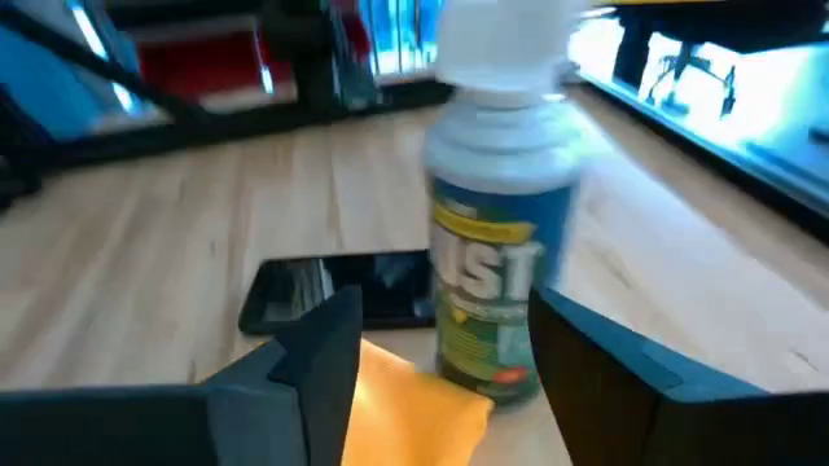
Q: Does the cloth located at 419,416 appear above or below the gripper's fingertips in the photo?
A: below
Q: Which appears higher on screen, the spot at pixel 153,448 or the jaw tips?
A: the jaw tips
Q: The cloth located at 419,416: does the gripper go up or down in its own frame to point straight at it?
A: down
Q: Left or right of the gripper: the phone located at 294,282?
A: left
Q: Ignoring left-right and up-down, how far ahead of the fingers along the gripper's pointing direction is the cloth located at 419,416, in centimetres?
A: 8 centimetres
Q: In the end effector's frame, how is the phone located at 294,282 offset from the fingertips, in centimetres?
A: 11 centimetres left, 10 centimetres down, 21 centimetres forward
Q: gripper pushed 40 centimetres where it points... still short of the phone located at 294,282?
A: no
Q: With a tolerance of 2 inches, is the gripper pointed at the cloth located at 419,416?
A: no
